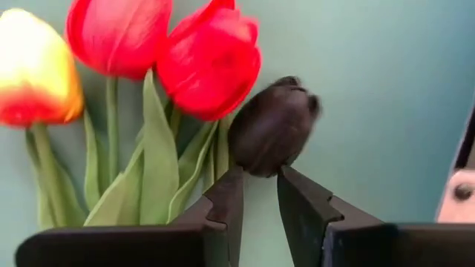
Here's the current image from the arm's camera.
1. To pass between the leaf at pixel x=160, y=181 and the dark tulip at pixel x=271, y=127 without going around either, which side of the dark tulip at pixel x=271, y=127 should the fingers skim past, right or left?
Left.
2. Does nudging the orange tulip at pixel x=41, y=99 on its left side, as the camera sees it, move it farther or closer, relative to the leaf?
Closer.
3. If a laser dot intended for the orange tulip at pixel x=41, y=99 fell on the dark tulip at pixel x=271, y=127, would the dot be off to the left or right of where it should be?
Right.
